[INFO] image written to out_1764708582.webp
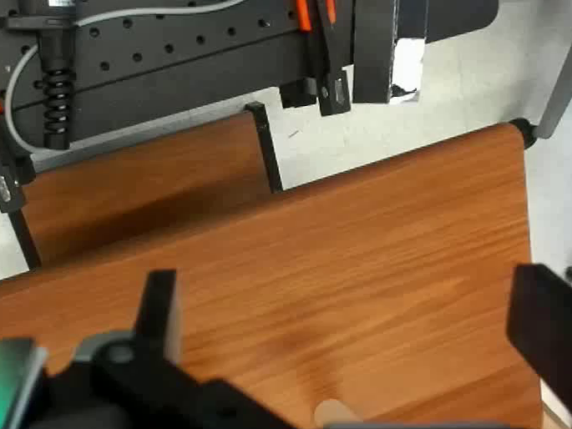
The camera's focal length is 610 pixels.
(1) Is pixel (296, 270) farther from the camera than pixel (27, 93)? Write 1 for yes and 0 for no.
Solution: 1
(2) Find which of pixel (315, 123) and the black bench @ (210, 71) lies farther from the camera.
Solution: Pixel (315, 123)
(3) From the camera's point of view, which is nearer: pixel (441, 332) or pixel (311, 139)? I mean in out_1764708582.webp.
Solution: Pixel (441, 332)
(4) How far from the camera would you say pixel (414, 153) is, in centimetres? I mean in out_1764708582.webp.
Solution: About 54.7 cm
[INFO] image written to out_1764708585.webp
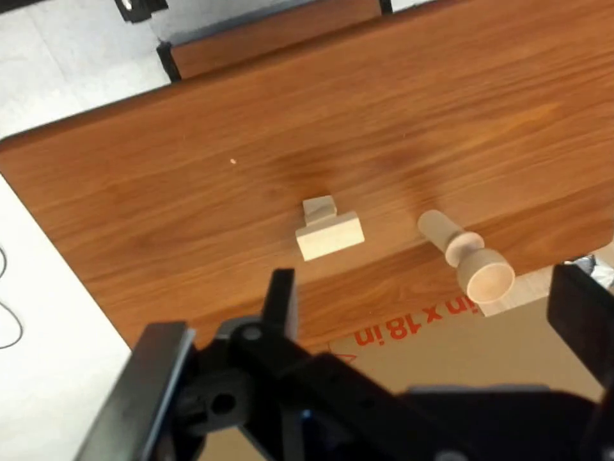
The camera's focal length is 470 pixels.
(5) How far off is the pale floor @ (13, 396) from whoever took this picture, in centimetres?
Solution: About 153.6 cm
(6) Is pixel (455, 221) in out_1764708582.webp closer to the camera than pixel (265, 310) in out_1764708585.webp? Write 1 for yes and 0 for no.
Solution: 0
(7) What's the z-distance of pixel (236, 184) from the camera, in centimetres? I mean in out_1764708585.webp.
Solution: About 46.0 cm
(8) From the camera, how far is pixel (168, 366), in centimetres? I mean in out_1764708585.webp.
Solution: About 10.2 cm
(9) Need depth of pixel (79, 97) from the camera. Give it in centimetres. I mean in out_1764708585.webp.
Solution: About 115.4 cm
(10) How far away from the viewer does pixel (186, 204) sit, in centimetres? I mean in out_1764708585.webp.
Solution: About 46.3 cm
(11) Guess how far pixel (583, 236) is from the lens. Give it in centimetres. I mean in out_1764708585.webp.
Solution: About 55.1 cm
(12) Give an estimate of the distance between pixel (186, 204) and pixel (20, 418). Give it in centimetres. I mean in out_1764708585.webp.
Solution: About 152.0 cm
